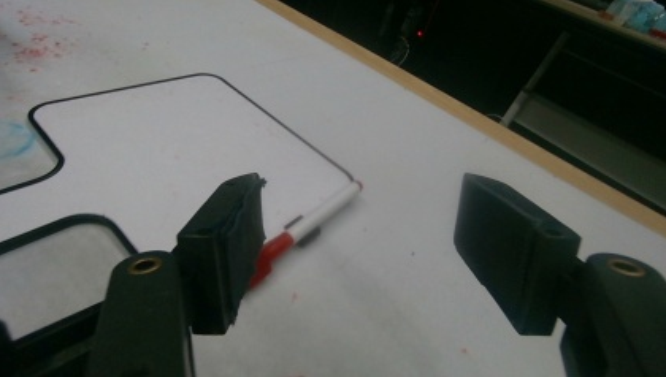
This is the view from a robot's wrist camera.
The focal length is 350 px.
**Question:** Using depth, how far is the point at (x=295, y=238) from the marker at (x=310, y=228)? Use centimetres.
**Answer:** 1.4 centimetres

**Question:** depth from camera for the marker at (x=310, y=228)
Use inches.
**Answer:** 8.9 inches

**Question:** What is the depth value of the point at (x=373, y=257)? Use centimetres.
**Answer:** 22.7 centimetres

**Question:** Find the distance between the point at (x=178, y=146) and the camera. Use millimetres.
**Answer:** 256 millimetres

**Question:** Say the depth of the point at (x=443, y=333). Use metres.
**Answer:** 0.199 metres

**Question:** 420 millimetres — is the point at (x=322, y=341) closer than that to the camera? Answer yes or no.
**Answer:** yes

